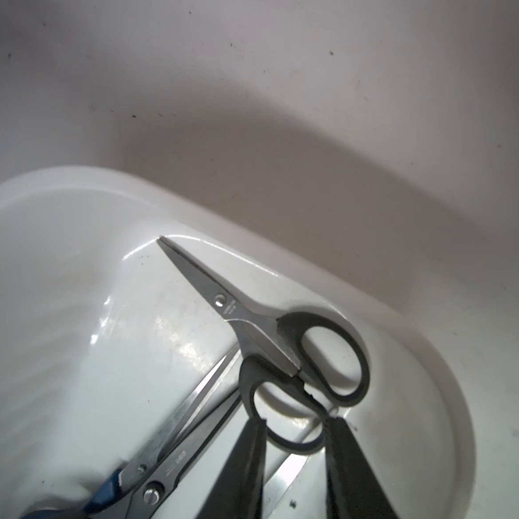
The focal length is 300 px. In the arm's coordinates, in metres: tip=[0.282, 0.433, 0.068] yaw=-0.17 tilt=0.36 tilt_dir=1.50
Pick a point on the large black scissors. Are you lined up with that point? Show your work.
Large black scissors: pixel (283, 330)
Where the gripper would land: (294, 366)
Error right in the picture ≈ -0.006 m
Error up in the picture ≈ 0.016 m
Picture right, in the arm's axes = (cos(yaw), sin(yaw)) = (cos(-0.17), sin(-0.17)) = (0.986, -0.169)
Picture up, in the arm's axes = (-sin(yaw), cos(yaw)) = (0.169, 0.986)
Move = error right × picture right + error up × picture up = -0.006 × (0.986, -0.169) + 0.016 × (0.169, 0.986) = (-0.003, 0.017) m
Goal = tip + move = (0.282, 0.433) + (-0.003, 0.017) = (0.279, 0.450) m
Length of the move = √((-0.003)² + 0.017²) = 0.017 m
Lined up (within 0.02 m)? 0.017 < 0.02, so yes
